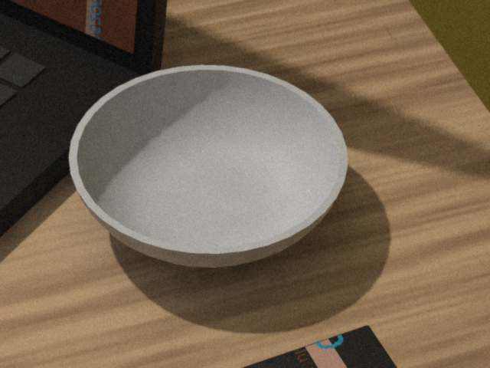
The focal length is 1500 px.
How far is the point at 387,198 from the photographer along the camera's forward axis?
1.938ft

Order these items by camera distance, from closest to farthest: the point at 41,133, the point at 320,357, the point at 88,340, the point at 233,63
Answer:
1. the point at 320,357
2. the point at 88,340
3. the point at 41,133
4. the point at 233,63

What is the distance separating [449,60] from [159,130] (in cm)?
13.8

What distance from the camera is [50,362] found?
1.726 ft

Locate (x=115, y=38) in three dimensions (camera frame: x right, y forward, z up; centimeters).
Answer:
(-5.3, 62.0, 6.0)

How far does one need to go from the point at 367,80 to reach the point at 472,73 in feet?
0.147

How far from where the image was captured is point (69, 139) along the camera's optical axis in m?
0.592

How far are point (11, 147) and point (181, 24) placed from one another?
117 millimetres

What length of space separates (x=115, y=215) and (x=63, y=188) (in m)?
0.034

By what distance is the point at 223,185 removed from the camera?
58.7cm

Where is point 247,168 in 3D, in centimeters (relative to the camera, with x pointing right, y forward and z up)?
(0.1, 59.5, 0.6)

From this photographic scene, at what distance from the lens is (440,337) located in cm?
53.9

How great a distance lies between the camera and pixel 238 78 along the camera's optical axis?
1.972 ft

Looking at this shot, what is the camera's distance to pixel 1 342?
53.2cm

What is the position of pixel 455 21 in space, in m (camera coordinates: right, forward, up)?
(0.090, 0.643, 0.069)

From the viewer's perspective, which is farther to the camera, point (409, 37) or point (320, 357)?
point (409, 37)

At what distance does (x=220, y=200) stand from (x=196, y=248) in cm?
5.6

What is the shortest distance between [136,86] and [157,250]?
89 millimetres

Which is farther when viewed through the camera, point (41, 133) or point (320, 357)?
point (41, 133)

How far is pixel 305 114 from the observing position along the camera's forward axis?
1.938 feet

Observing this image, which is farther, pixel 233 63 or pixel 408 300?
pixel 233 63

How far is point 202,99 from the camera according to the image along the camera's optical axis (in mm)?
605

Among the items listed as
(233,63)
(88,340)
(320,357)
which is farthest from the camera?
(233,63)
